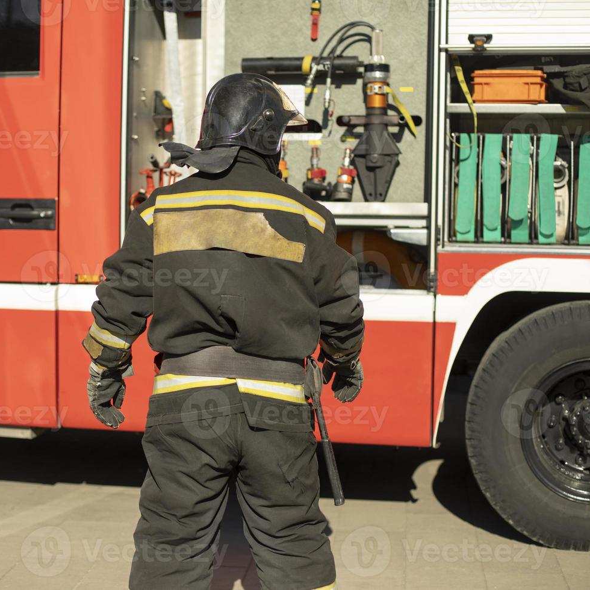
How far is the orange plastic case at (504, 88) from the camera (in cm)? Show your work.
Edge pixels: (472, 86), (546, 86)
True span across the view ≈ 33.9 cm
Span in pixels = 546 − 472 = 74 px
Focal length ≈ 910 px
Depth = focal length × true span ÷ span in pixels = 910 × 33.9 ÷ 74 = 416.9 cm
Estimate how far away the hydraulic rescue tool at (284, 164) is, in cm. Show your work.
Edge pixels: (283, 140), (286, 183)
True span across the view ≈ 21.9 cm
Span in pixels = √((286 − 283)² + (183 − 140)²) = 43 px
Depth = focal length × true span ÷ span in pixels = 910 × 21.9 ÷ 43 = 463.5 cm
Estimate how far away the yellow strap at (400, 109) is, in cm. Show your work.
Edge pixels: (387, 84), (417, 134)
True span across the view ≈ 28.5 cm
Span in pixels = √((417 − 387)² + (134 − 84)²) = 58 px
Depth = focal length × true span ÷ span in pixels = 910 × 28.5 ÷ 58 = 447.2 cm
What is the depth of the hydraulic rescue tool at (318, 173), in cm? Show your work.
Edge pixels: (311, 146), (327, 200)
True span across the view ≈ 27.7 cm
Span in pixels = √((327 − 311)² + (200 − 146)²) = 56 px
Depth = focal length × true span ÷ span in pixels = 910 × 27.7 ÷ 56 = 450.1 cm
